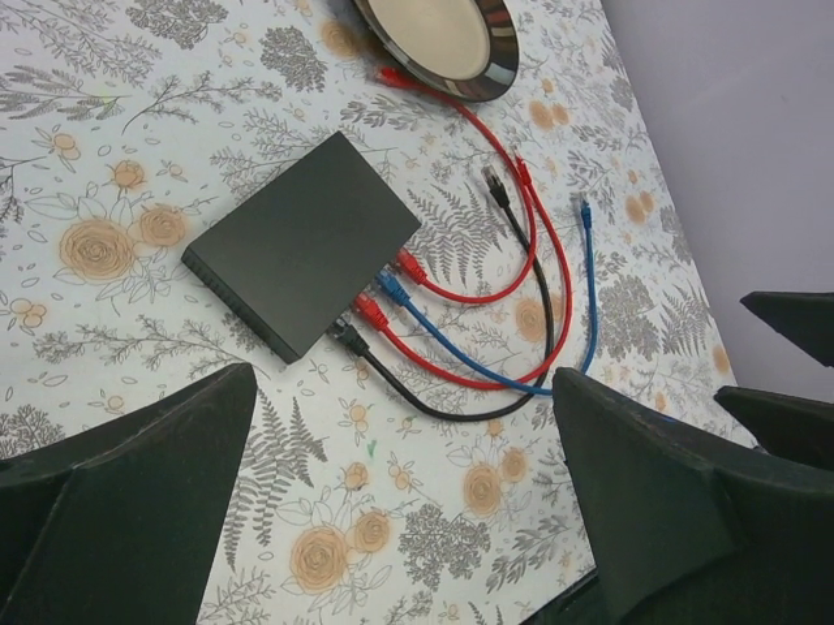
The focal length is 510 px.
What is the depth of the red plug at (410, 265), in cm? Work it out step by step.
Physical span ≈ 3.2 cm
Opposite edges: (398, 253), (425, 280)
Apparent span = √((425 - 398)² + (280 - 253)²) = 38 px
Distance = focal length · physical span / apparent span = 510 · 3.2 / 38 = 42.9 cm
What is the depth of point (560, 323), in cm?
52.3
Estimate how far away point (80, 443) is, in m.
0.088
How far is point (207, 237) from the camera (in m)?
0.318
